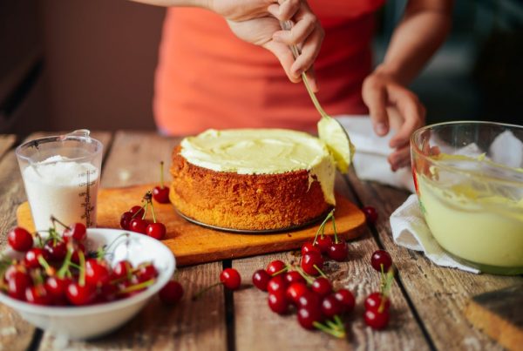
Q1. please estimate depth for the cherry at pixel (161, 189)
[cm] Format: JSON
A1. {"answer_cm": 118.1}

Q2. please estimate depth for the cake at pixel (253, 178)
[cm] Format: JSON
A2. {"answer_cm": 106.9}

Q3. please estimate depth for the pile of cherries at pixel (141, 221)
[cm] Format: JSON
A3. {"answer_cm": 107.3}

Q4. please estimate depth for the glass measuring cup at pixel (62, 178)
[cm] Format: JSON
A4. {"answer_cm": 102.4}

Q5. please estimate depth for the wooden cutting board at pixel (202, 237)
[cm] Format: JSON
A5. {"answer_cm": 106.9}

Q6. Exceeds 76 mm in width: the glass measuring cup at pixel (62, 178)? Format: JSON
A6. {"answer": true}

